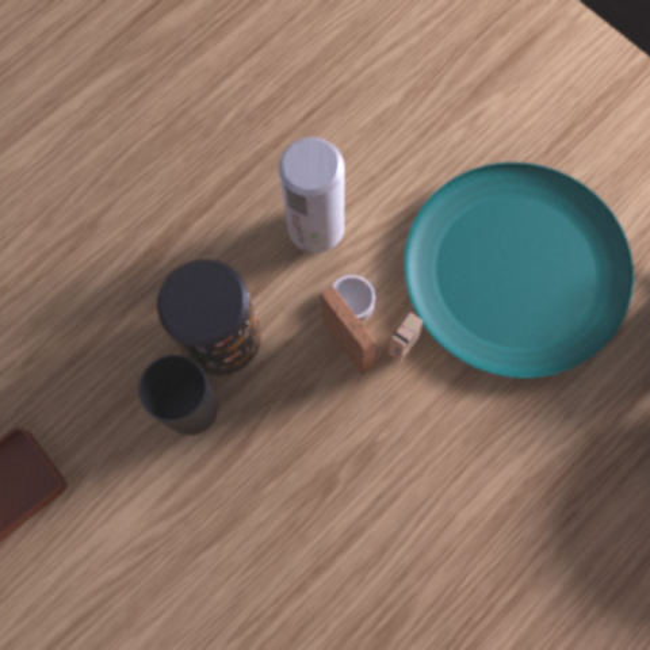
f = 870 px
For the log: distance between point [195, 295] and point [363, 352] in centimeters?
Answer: 14.3
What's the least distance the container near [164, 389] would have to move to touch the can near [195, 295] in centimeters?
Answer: 0.6
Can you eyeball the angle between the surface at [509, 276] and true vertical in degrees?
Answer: 90
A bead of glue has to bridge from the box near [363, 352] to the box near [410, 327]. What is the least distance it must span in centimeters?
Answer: 1.9
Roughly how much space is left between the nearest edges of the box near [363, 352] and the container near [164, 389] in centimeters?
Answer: 11.4
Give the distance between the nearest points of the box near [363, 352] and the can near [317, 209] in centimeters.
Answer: 6.3
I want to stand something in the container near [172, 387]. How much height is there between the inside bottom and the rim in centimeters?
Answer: 8.1
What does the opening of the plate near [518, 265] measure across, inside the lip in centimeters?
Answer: 20.8
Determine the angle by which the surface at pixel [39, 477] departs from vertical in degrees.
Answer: 90
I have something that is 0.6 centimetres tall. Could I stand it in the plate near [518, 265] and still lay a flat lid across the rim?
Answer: Yes
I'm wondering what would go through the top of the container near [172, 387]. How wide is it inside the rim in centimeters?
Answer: 5.2
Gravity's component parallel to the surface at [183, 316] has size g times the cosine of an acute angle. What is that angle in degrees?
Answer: 90
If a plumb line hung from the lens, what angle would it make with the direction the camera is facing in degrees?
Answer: 16
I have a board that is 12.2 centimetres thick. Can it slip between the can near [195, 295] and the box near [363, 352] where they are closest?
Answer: No
